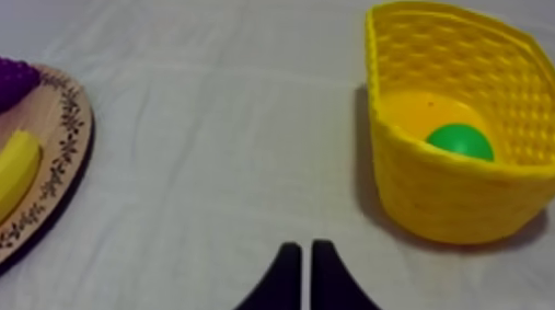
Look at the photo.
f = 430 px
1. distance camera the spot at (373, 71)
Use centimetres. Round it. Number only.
28
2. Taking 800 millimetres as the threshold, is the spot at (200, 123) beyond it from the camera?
No
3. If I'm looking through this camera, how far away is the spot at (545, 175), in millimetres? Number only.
216
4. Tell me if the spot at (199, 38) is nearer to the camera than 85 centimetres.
Yes
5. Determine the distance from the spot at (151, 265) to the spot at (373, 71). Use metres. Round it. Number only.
0.20
